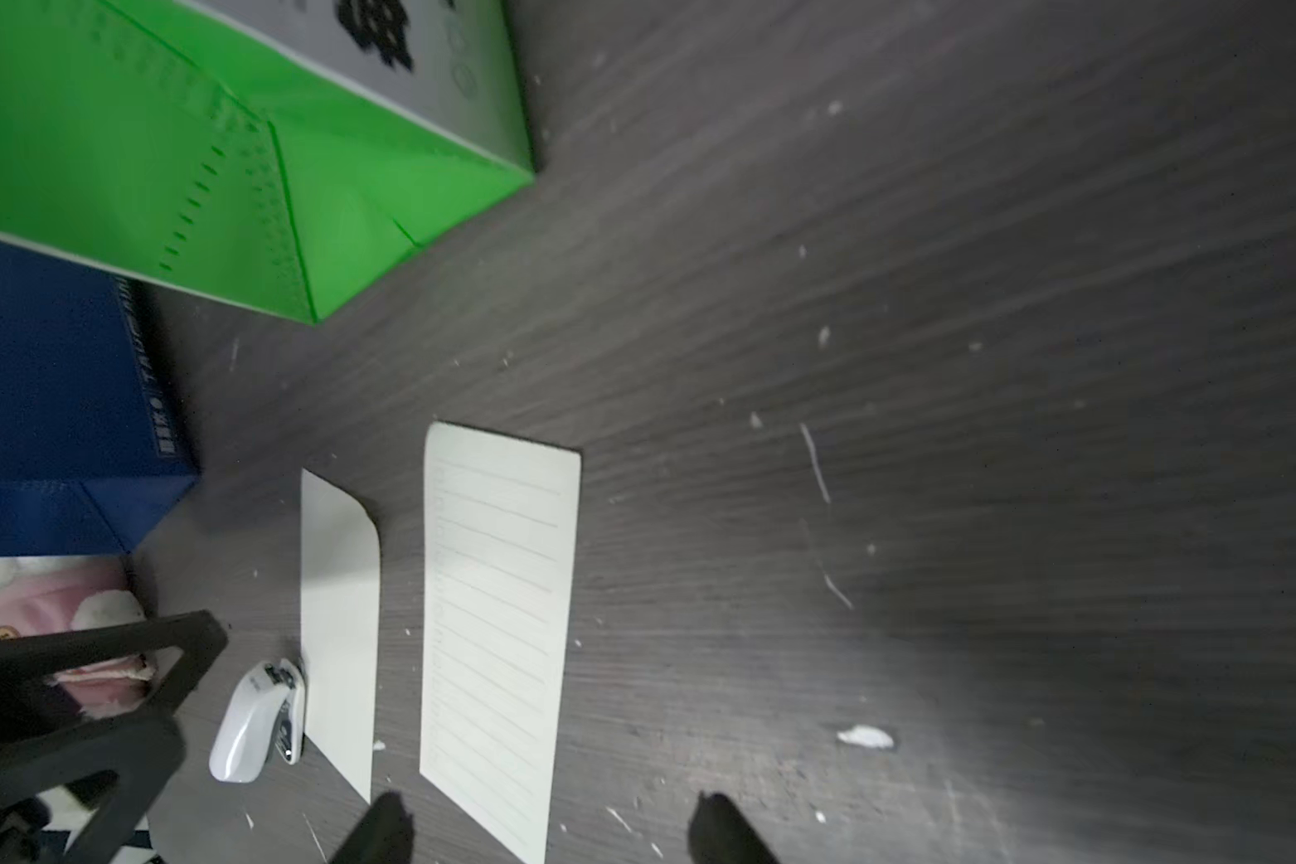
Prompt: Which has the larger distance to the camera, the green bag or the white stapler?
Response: the white stapler

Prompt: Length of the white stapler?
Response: 5.9 cm

